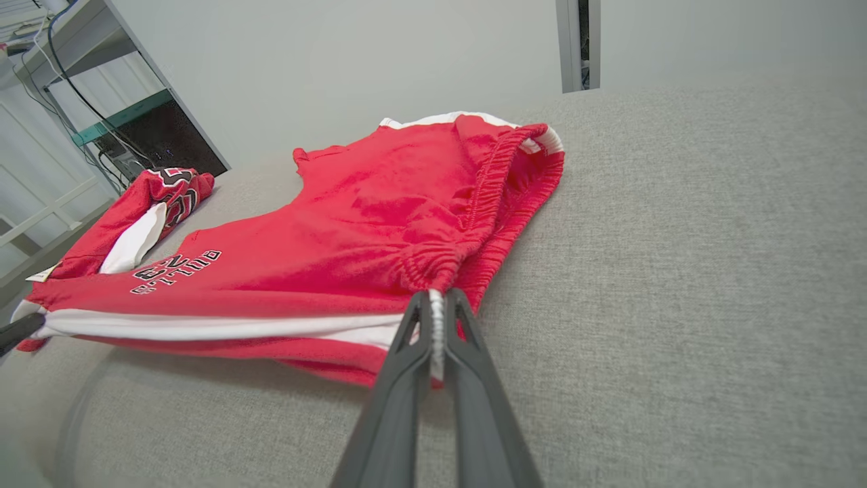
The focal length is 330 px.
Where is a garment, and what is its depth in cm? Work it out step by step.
Position in the image: (284, 285)
Edges: (90, 339), (544, 201)
Size in the image = sqrt((544 - 90)^2 + (339 - 201)^2) = 475 px
Actual size ≈ 30.5 cm
Distance = focal length * actual size / size in the image = 330 * 30.5 / 475 = 21.2 cm
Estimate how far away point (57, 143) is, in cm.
181.2
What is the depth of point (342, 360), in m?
0.151
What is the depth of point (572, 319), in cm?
15.0
